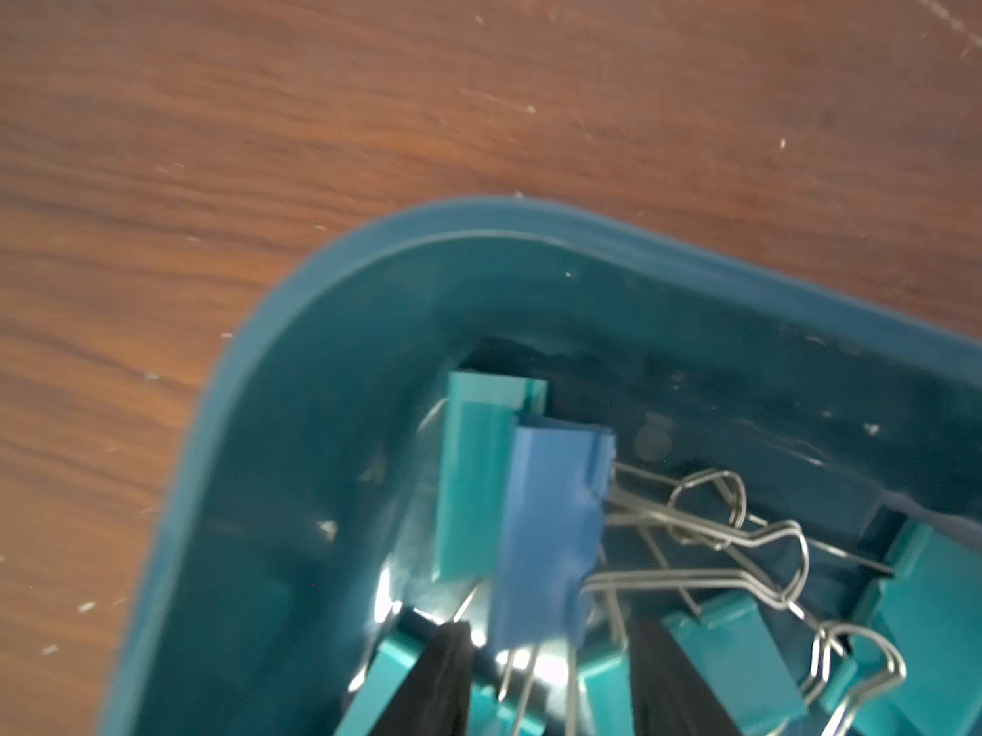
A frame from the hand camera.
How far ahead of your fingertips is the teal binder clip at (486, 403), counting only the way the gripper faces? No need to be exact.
4 centimeters.
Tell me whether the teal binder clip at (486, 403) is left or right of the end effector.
Left.
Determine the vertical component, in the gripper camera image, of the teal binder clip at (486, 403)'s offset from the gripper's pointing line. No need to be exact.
Up by 4 centimeters.
